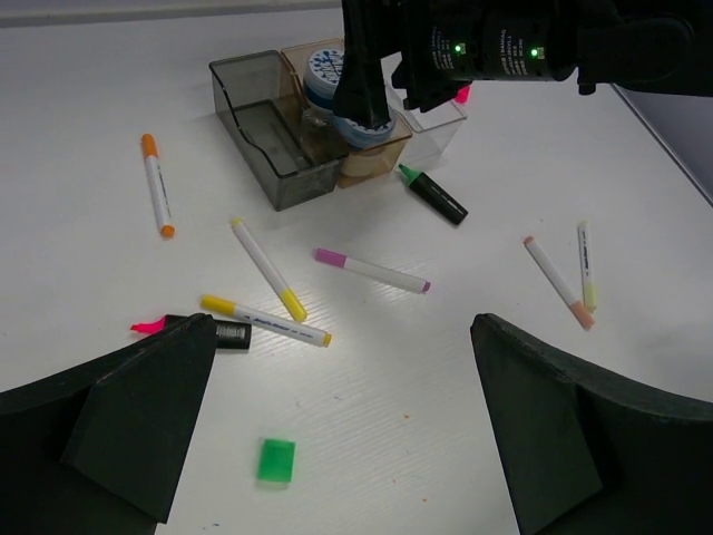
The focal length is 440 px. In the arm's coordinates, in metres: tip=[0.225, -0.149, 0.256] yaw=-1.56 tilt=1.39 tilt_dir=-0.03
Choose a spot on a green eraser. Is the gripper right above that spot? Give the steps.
Green eraser: at (279, 451)
Going straight down, the gripper lands at: (286, 433)
Error right in the picture ≈ -0.005 m
Error up in the picture ≈ -0.015 m
Picture right, in the arm's axes = (cos(yaw), sin(yaw)) = (cos(-1.56), sin(-1.56)) = (0.011, -1.000)
Picture up, in the arm's axes = (-sin(yaw), cos(yaw)) = (1.000, 0.011)
Move = error right × picture right + error up × picture up = -0.005 × (0.011, -1.000) + (-0.015) × (1.000, 0.011) = (-0.015, 0.005) m
Target = tip + move = (0.225, -0.149) + (-0.015, 0.005) = (0.210, -0.144) m
Distance to move = √((-0.015)² + 0.005²) = 0.016 m
Lined up (within 0.02 m)? 0.016 < 0.02, so yes
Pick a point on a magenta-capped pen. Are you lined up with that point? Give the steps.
Magenta-capped pen: at (397, 279)
Going straight down, the gripper lands at: (286, 433)
Error right in the picture ≈ 0.102 m
Error up in the picture ≈ 0.155 m
Picture right, in the arm's axes = (cos(yaw), sin(yaw)) = (cos(-1.56), sin(-1.56)) = (0.011, -1.000)
Picture up, in the arm's axes = (-sin(yaw), cos(yaw)) = (1.000, 0.011)
Move = error right × picture right + error up × picture up = 0.102 × (0.011, -1.000) + 0.155 × (1.000, 0.011) = (0.156, -0.100) m
Target = tip + move = (0.225, -0.149) + (0.156, -0.100) = (0.381, -0.249) m
Distance to move = √(0.156² + (-0.100)²) = 0.185 m
Lined up (within 0.02 m)? 0.185 ≥ 0.02, so no
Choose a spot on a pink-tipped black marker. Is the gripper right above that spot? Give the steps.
Pink-tipped black marker: at (234, 334)
Going straight down, the gripper lands at: (286, 433)
Error right in the picture ≈ -0.052 m
Error up in the picture ≈ 0.078 m
Picture right, in the arm's axes = (cos(yaw), sin(yaw)) = (cos(-1.56), sin(-1.56)) = (0.011, -1.000)
Picture up, in the arm's axes = (-sin(yaw), cos(yaw)) = (1.000, 0.011)
Move = error right × picture right + error up × picture up = -0.052 × (0.011, -1.000) + 0.078 × (1.000, 0.011) = (0.077, 0.053) m
Target = tip + move = (0.225, -0.149) + (0.077, 0.053) = (0.302, -0.096) m
Distance to move = √(0.077² + 0.053²) = 0.093 m
Lined up (within 0.02 m)? 0.093 ≥ 0.02, so no
